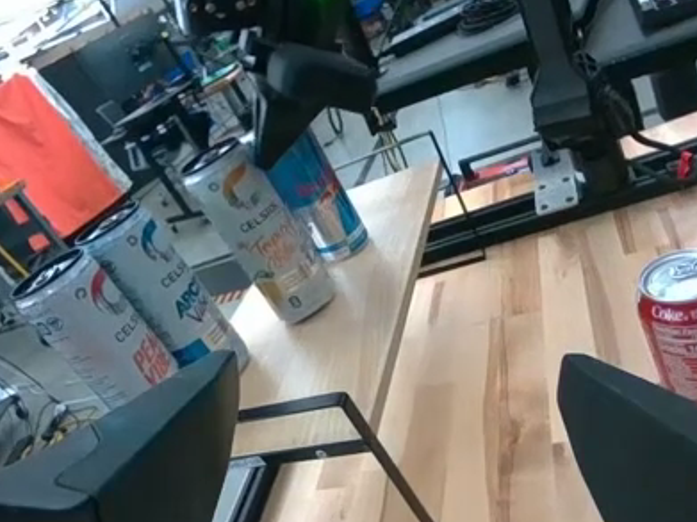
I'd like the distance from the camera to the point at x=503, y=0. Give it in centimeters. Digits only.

108.2

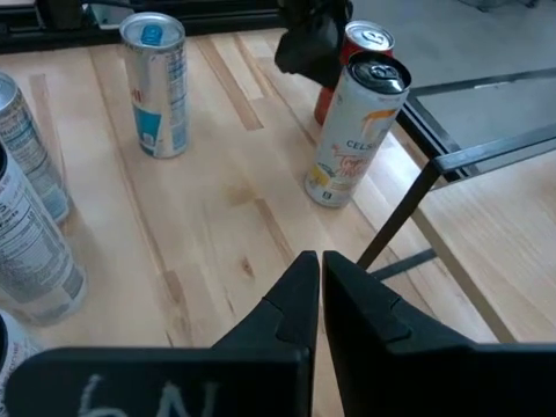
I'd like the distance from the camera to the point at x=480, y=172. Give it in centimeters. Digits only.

27.1

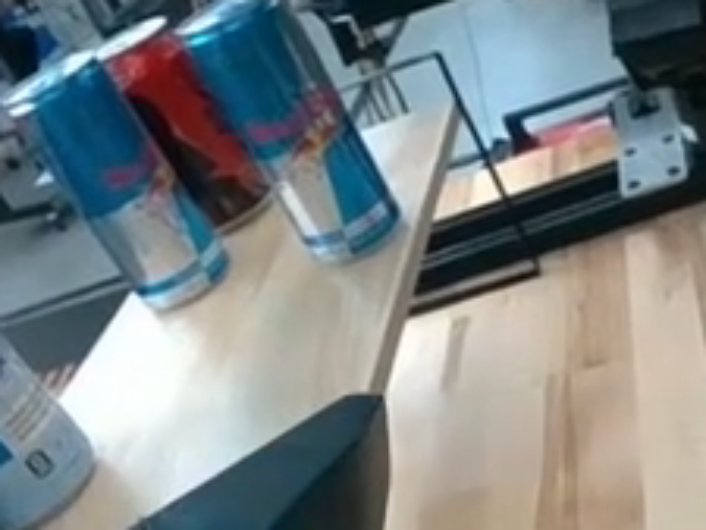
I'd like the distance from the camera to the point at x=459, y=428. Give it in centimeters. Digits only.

61.9

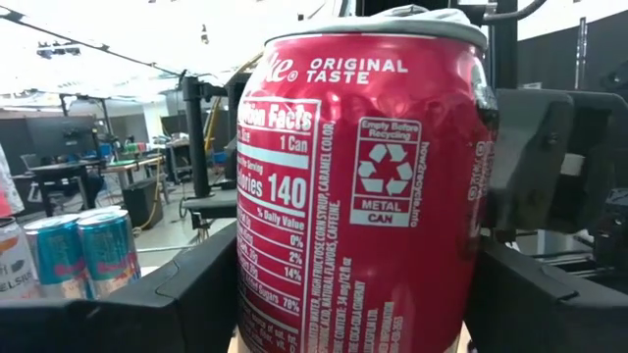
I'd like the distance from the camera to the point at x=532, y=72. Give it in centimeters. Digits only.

264.3

